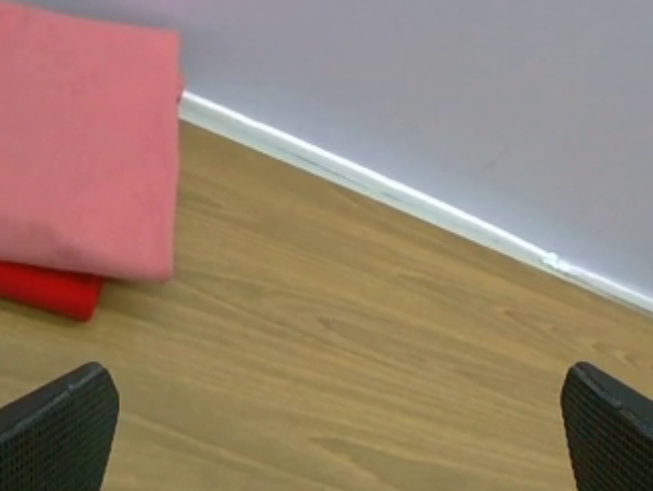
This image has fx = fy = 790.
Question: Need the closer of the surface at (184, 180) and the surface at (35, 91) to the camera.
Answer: The surface at (35, 91)

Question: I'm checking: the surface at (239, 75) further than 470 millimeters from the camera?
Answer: Yes

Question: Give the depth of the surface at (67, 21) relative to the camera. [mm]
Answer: Approx. 568 millimeters

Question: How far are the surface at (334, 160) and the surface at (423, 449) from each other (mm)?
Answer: Approx. 258 millimeters

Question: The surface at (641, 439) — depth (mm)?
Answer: Approx. 105 millimeters

